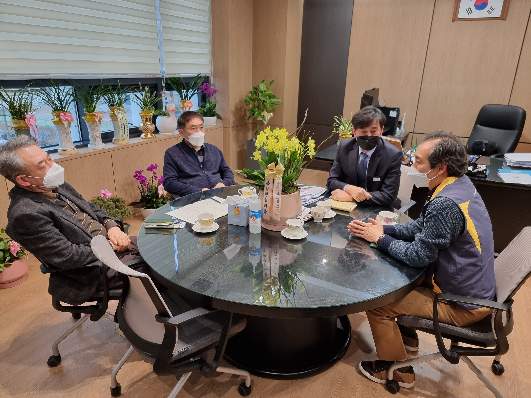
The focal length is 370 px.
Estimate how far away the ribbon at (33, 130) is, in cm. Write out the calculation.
Opposite edges: (30, 113), (38, 145)
Real span: about 26.6 cm
Span in pixels = sqrt((38 - 30)^2 + (145 - 113)^2) = 33 px
Distance from the camera = focal length * real span / span in pixels = 370 * 26.6 / 33 = 298.2 cm
